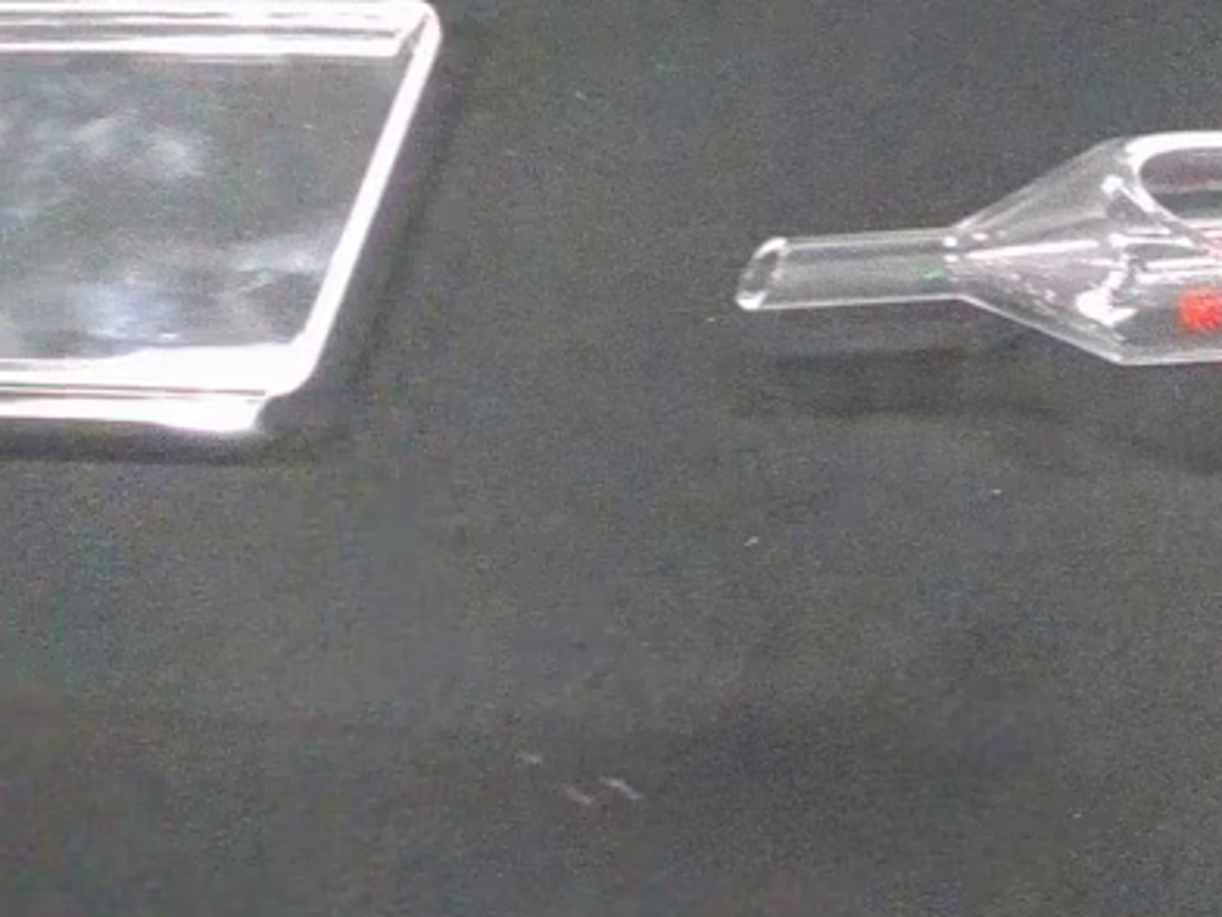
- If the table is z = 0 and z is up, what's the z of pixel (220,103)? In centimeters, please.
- 0.0 centimetres
